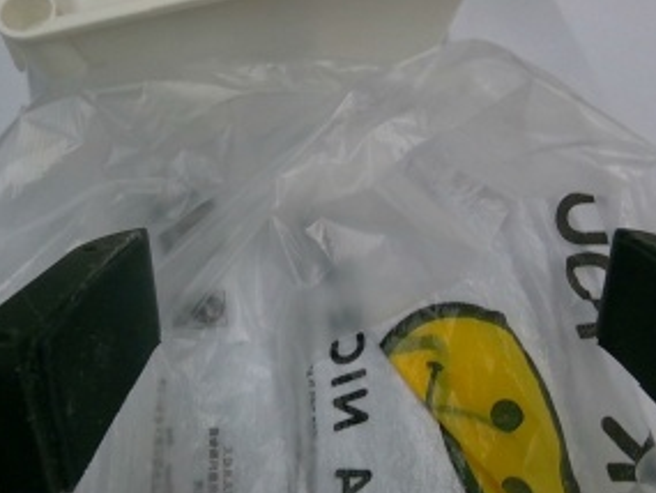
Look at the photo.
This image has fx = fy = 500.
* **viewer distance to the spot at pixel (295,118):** 18 cm
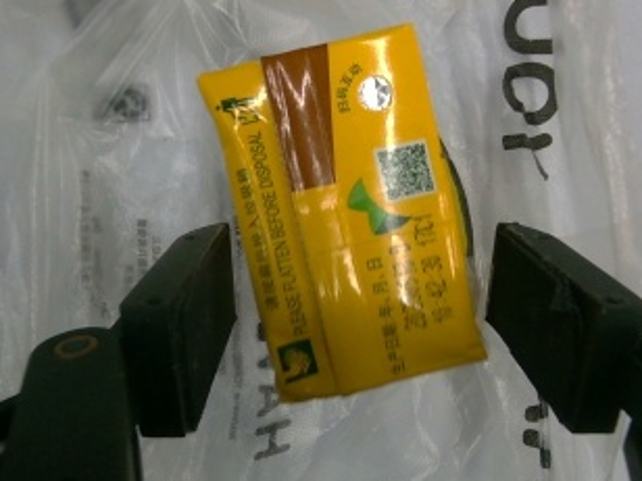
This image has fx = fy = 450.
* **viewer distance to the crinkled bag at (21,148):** 17 cm
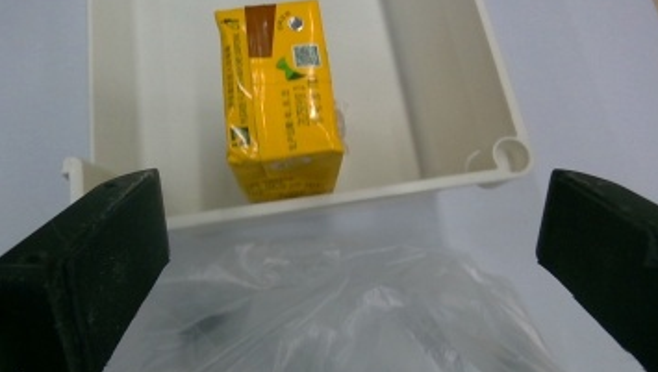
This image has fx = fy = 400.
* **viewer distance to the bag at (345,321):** 22 cm
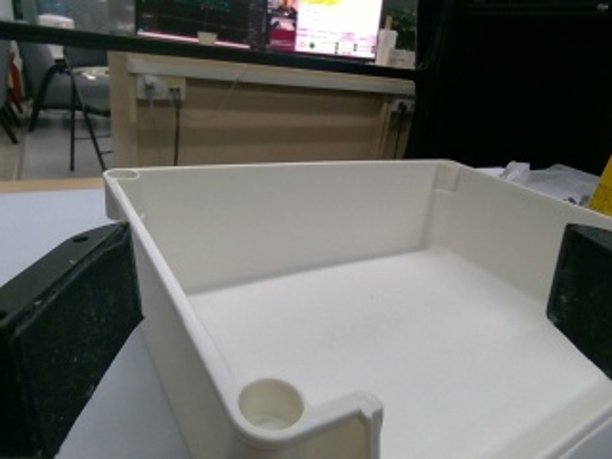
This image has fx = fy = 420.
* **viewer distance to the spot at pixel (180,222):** 26 cm
